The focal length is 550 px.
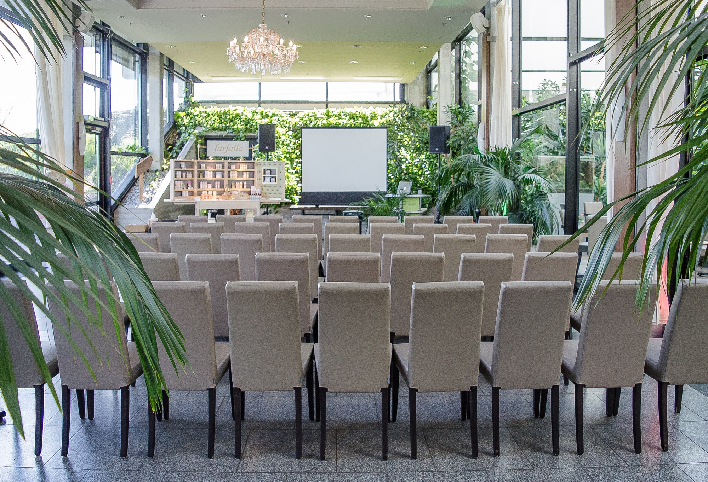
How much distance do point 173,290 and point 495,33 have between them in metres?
8.59

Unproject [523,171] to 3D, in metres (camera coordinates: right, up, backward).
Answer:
(2.46, 1.02, -8.03)

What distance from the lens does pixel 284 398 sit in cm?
337

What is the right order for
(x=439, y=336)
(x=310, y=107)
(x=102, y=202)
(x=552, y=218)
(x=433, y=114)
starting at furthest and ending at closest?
(x=310, y=107) → (x=433, y=114) → (x=102, y=202) → (x=552, y=218) → (x=439, y=336)

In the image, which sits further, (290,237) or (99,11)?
(99,11)

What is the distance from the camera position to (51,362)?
278cm

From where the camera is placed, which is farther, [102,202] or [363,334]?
[102,202]

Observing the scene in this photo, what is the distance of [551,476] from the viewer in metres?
2.47

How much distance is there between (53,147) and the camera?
25.7 ft

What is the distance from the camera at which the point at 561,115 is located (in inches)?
288

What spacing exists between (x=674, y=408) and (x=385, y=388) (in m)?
1.82

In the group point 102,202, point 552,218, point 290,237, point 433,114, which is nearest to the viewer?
point 290,237

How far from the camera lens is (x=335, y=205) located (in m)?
12.1

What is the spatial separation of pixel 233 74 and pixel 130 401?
13.1m

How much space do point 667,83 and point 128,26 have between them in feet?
28.7

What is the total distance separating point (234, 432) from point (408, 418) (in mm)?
963

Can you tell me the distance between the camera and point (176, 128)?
50.3 ft

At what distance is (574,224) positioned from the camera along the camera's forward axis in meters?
7.19

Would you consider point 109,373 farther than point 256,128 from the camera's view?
No

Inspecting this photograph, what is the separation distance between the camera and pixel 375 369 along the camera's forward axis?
2625mm

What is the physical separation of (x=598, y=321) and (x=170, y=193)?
1122 centimetres

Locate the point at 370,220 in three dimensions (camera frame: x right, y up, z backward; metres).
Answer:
(0.19, 0.23, -6.32)

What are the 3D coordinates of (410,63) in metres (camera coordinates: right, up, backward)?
(1.39, 4.37, -13.57)
